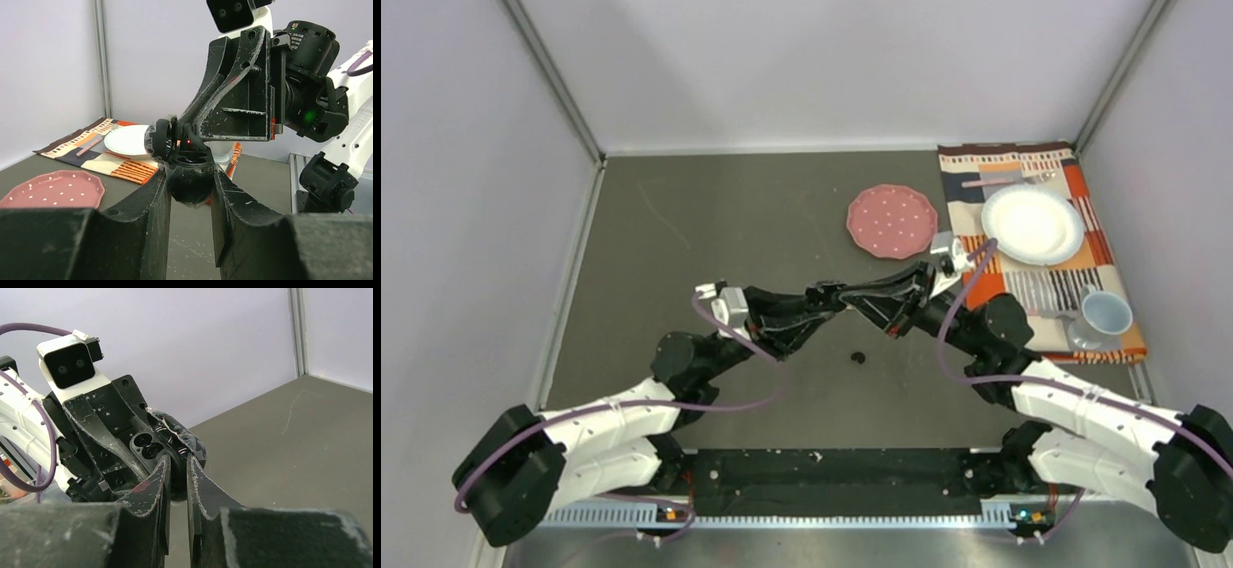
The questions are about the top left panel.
Looking at this photo, is the spot at pixel (353, 154) or the spot at pixel (166, 136) farther from where the picture was taken?
Answer:
It's the spot at pixel (353, 154).
Answer this for the image: the black charging case at (189, 181) closer to the camera than the spot at pixel (109, 42)?
Answer:
yes
Give the depth of the spot at pixel (20, 208) relative to the camera.
Answer:
It's about 45.4 centimeters away.
Need depth of the spot at pixel (317, 38) from the camera.
Answer:
I'd estimate 24.8 centimeters.
